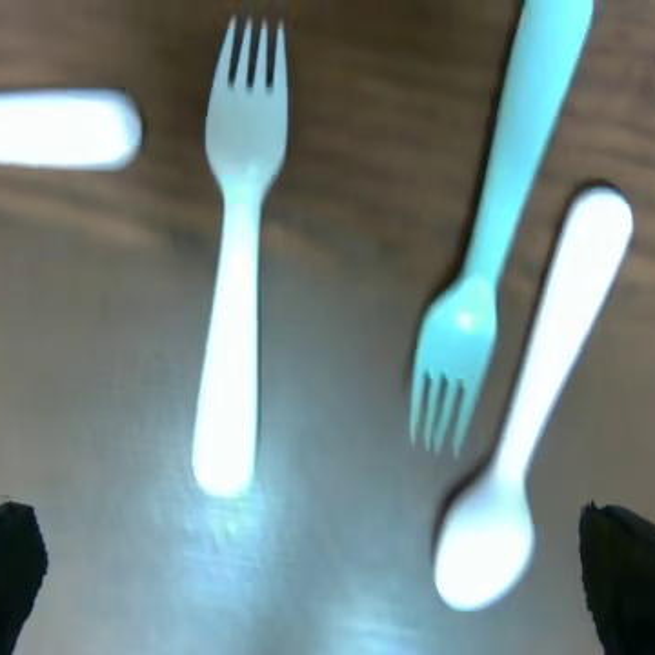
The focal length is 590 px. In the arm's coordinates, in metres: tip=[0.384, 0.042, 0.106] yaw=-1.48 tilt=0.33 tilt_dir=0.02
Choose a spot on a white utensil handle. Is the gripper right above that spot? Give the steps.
White utensil handle: at (224, 412)
Where the gripper would land: (294, 381)
Gap right in the image ~ -0.025 m
Gap up in the image ~ -0.011 m
Image right, in the arm's axes = (cos(yaw), sin(yaw)) = (cos(-1.48), sin(-1.48)) = (0.091, -0.996)
Image up, in the arm's axes = (-sin(yaw), cos(yaw)) = (0.996, 0.091)
Move = gap right * image right + gap up * image up = -0.025 * (0.091, -0.996) + (-0.011) * (0.996, 0.091) = (-0.013, 0.024) m
Target = tip + move = (0.384, 0.042) + (-0.013, 0.024) = (0.371, 0.066) m
Distance to move = sqrt((-0.013)**2 + 0.024**2) = 0.027 m
Lined up (within 0.02 m)? 0.027 >= 0.02, so no
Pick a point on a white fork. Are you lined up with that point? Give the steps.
White fork: at (250, 106)
Where the gripper would land: (294, 381)
Gap right in the image ~ -0.016 m
Gap up in the image ~ 0.093 m
Image right, in the arm's axes = (cos(yaw), sin(yaw)) = (cos(-1.48), sin(-1.48)) = (0.091, -0.996)
Image up, in the arm's axes = (-sin(yaw), cos(yaw)) = (0.996, 0.091)
Move = gap right * image right + gap up * image up = -0.016 * (0.091, -0.996) + 0.093 * (0.996, 0.091) = (0.091, 0.024) m
Target = tip + move = (0.384, 0.042) + (0.091, 0.024) = (0.475, 0.066) m
Distance to move = sqrt(0.091**2 + 0.024**2) = 0.094 m
Lined up (within 0.02 m)? 0.094 >= 0.02, so no
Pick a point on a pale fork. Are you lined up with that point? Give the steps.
Pale fork: at (459, 324)
Where the gripper would land: (294, 381)
Gap right in the image ~ 0.056 m
Gap up in the image ~ 0.022 m
Image right, in the arm's axes = (cos(yaw), sin(yaw)) = (cos(-1.48), sin(-1.48)) = (0.091, -0.996)
Image up, in the arm's axes = (-sin(yaw), cos(yaw)) = (0.996, 0.091)
Move = gap right * image right + gap up * image up = 0.056 * (0.091, -0.996) + 0.022 * (0.996, 0.091) = (0.027, -0.054) m
Target = tip + move = (0.384, 0.042) + (0.027, -0.054) = (0.411, -0.012) m
Distance to move = sqrt(0.027**2 + (-0.054)**2) = 0.060 m
Lined up (within 0.02 m)? 0.060 >= 0.02, so no
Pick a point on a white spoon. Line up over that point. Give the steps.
White spoon: at (488, 530)
Where the gripper would land: (294, 381)
Gap right in the image ~ 0.070 m
Gap up in the image ~ -0.055 m
Image right, in the arm's axes = (cos(yaw), sin(yaw)) = (cos(-1.48), sin(-1.48)) = (0.091, -0.996)
Image up, in the arm's axes = (-sin(yaw), cos(yaw)) = (0.996, 0.091)
Move = gap right * image right + gap up * image up = 0.070 * (0.091, -0.996) + (-0.055) * (0.996, 0.091) = (-0.048, -0.075) m
Target = tip + move = (0.384, 0.042) + (-0.048, -0.075) = (0.336, -0.033) m
Distance to move = sqrt((-0.048)**2 + (-0.075)**2) = 0.089 m
Lined up already (within 0.02 m)? 0.089 >= 0.02, so no
